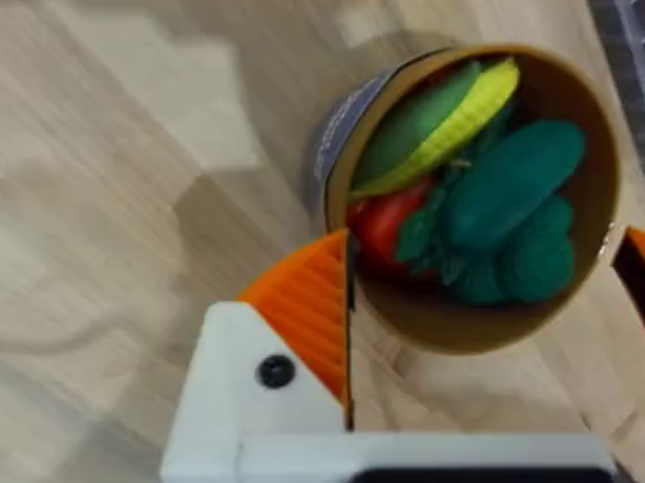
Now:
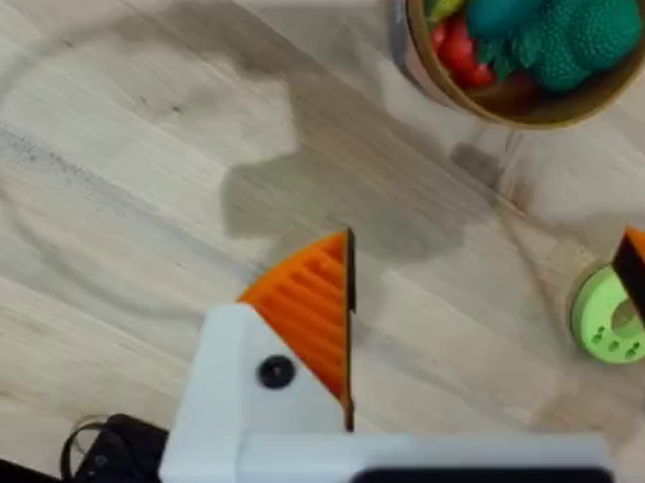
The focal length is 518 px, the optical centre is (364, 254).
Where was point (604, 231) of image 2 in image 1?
[476, 407]
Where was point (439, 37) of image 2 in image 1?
[357, 210]
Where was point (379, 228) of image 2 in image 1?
hidden
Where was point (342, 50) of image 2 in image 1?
[243, 167]
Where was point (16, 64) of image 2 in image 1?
out of view
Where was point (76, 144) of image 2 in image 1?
out of view
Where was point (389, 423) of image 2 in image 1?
out of view
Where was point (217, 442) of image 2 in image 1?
on the gripper
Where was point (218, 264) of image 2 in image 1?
[5, 386]
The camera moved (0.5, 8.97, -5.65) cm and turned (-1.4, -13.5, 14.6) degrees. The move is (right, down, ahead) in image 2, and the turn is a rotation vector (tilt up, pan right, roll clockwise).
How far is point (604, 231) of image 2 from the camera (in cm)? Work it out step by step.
Same point in image 1: (476, 407)
Lens distortion: small
Without the rotation = (476, 407) rotated by (1.4, 13.5, -14.6) degrees = (649, 355)
Parallax in y = 355 − 231 = 124 px
Pixels from centre = 355 − 254 = 101 px
Depth = (focal length × move down − pixels from centre × move ahead) ÷ parallax = (518 × 8.97 − 101 × (-5.65)) ÷ 124 = (4646.46 − (-570.65)) ÷ 124 = 5217.11 ÷ 124 = 42.1 cm
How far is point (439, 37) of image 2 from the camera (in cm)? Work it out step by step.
Same point in image 1: (357, 210)
Lens distortion: small
Without the rotation = (357, 210) rotated by (1.4, 13.5, -14.6) degrees = (467, 184)
Parallax in y = 184 − 37 = 147 px
Pixels from centre = 184 − 254 = -70 px
Depth = (focal length × move down − pixels from centre × move ahead) ÷ parallax = (518 × 8.97 − (-70) × (-5.65)) ÷ 147 = (4646.46 − 395.5) ÷ 147 = 4250.96 ÷ 147 = 28.9 cm
